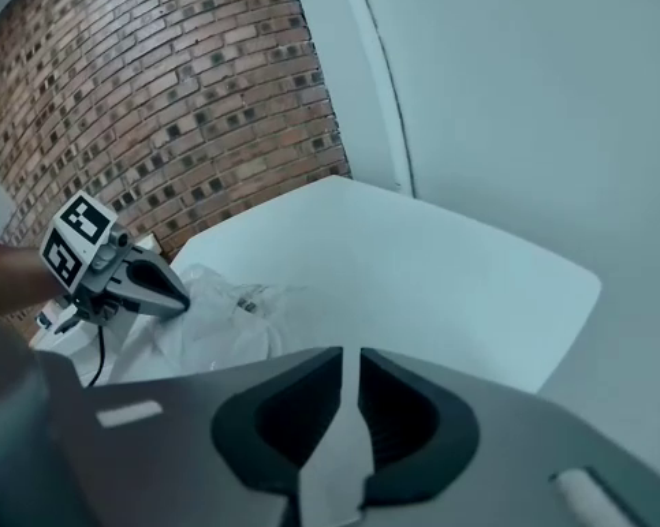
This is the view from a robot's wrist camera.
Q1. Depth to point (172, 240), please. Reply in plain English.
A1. From the viewpoint of this photo, point (172, 240) is 756 mm away.

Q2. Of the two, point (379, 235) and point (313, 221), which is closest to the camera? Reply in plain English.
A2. For point (379, 235) versus point (313, 221), closer to the camera is point (379, 235).

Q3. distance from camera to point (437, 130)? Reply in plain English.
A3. In camera coordinates, point (437, 130) has a depth of 304 mm.

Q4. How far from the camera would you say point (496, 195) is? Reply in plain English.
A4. In this image, the depth of point (496, 195) is roughly 253 mm.

